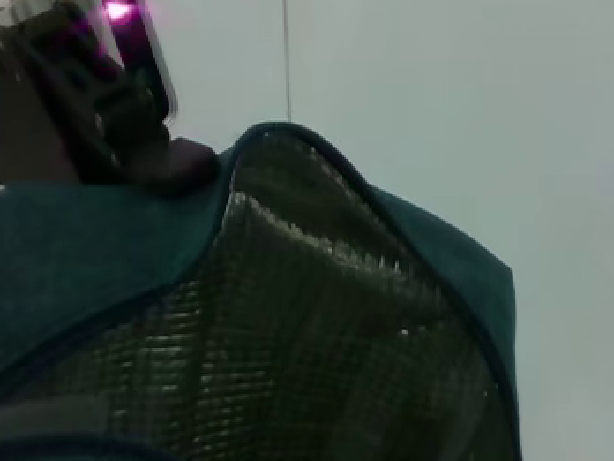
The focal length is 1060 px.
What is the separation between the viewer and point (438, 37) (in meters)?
0.621

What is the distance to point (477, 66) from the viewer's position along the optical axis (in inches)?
23.60

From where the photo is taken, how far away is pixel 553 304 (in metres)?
0.572

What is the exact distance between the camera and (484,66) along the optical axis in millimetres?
596

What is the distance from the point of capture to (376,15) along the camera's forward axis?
0.661 meters

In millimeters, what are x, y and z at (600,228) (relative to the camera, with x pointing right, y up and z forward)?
(152, 1, 543)

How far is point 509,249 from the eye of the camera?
0.592 meters

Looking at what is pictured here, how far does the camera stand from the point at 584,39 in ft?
1.778

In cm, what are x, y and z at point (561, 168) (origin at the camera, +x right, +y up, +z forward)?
(13.5, 3.3, 55.9)

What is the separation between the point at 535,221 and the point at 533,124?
0.052 metres

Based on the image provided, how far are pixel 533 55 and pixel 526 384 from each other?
182mm

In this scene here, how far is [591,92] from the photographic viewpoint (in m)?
0.541

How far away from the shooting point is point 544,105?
56.5 cm

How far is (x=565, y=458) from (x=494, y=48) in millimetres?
229

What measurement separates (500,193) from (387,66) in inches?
4.62

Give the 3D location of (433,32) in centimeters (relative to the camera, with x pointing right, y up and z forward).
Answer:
(7.4, 11.5, 62.5)

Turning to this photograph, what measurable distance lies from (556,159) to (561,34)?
6.5cm
